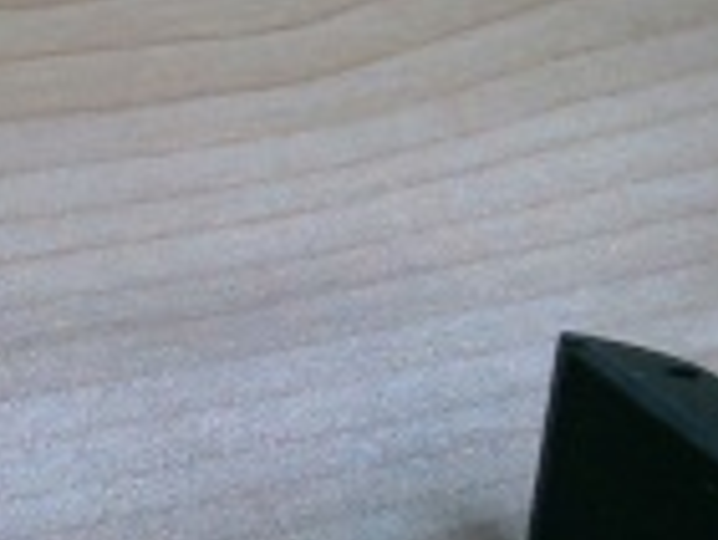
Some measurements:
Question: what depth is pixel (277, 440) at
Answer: I'd estimate 0.113 m.

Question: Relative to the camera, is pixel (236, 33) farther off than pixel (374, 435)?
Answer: yes

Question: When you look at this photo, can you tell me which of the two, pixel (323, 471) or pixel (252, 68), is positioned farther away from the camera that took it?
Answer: Pixel (252, 68), I'd say.

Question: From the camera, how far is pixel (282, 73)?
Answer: Pixel (282, 73) sits about 0.140 m away.

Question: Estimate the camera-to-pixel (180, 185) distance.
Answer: Roughly 0.127 m from the viewpoint.

